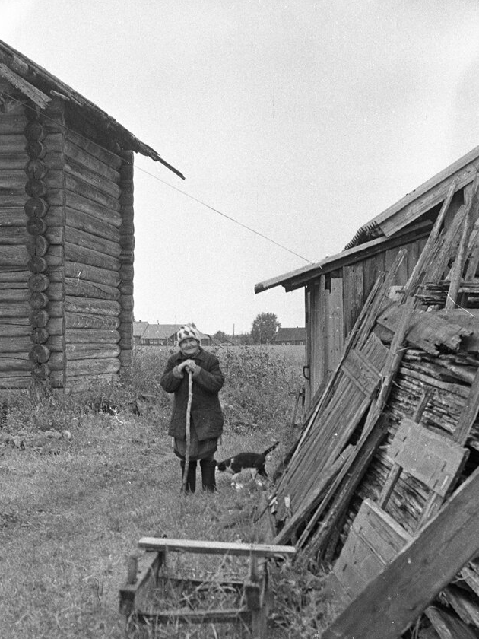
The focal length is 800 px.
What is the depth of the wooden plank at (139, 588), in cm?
439.1
